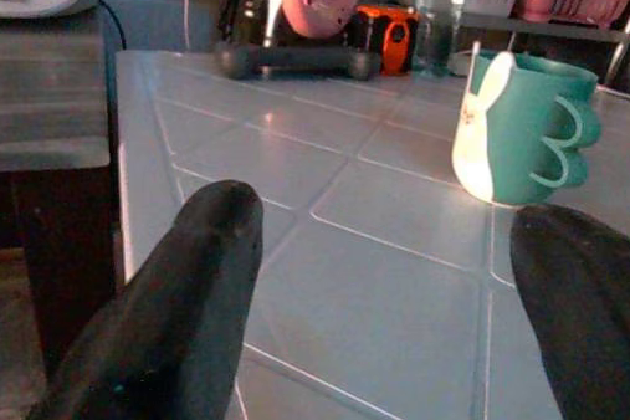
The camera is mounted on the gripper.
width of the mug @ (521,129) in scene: 3.5 inches
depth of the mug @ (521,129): 12.3 inches
